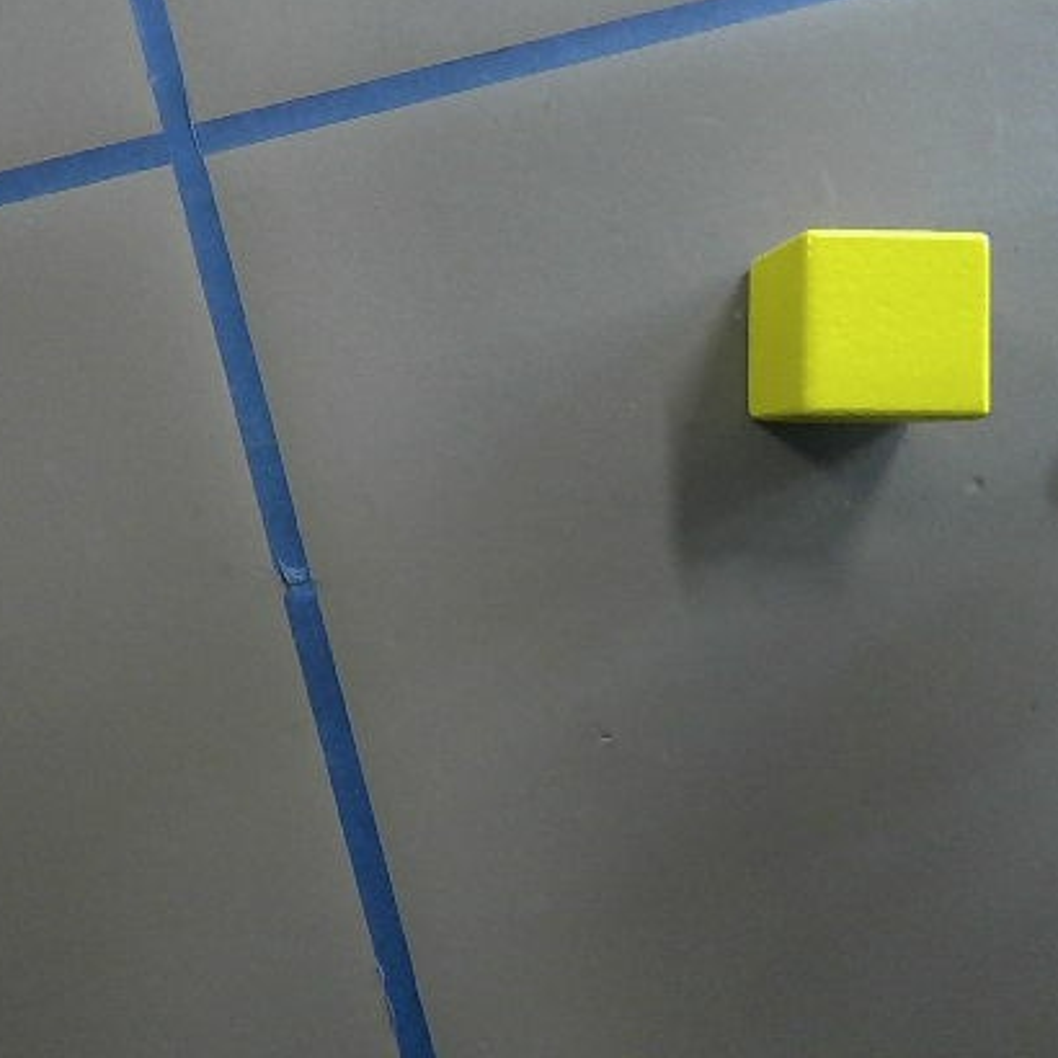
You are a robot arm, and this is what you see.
### To set a cup down as far from the yellow block @ (865,316) as possible, which side of the image should it go on, left or right?
Left.

### If you stood in front of the camera looking at it, would the yellow block @ (865,316) be on your left?
Yes.

